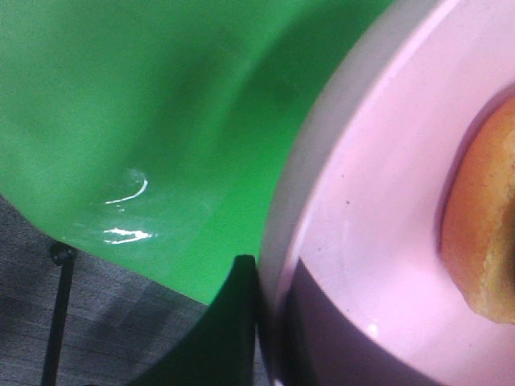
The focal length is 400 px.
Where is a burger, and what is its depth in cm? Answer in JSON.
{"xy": [487, 233], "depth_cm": 14.1}
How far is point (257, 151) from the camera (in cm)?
20.9
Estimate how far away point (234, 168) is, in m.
0.207
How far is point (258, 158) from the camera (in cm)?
21.2
